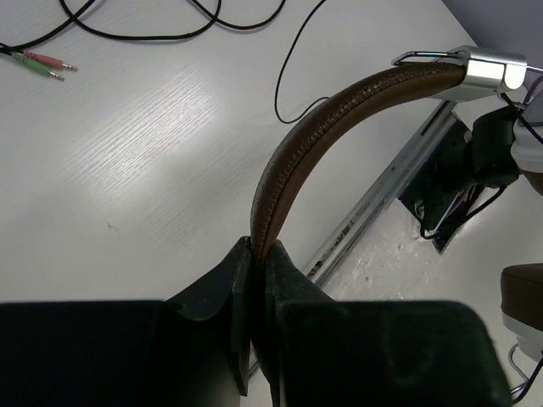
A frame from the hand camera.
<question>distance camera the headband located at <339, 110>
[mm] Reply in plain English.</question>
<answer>The camera sees the headband located at <339, 110> at a depth of 117 millimetres.</answer>
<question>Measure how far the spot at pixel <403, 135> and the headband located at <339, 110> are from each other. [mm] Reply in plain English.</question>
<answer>The Euclidean distance from the spot at pixel <403, 135> to the headband located at <339, 110> measures 436 millimetres.</answer>
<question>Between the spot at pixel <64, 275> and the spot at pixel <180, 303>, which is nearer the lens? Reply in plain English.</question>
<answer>Checking the spot at pixel <180, 303> against the spot at pixel <64, 275>, the one with less depth is the spot at pixel <180, 303>.</answer>
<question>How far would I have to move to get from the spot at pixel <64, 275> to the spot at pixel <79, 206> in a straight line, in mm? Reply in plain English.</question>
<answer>The segment joining the spot at pixel <64, 275> and the spot at pixel <79, 206> has a length of 70 millimetres.</answer>
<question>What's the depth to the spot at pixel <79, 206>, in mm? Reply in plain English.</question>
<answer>From the lens, the spot at pixel <79, 206> is about 337 millimetres away.</answer>
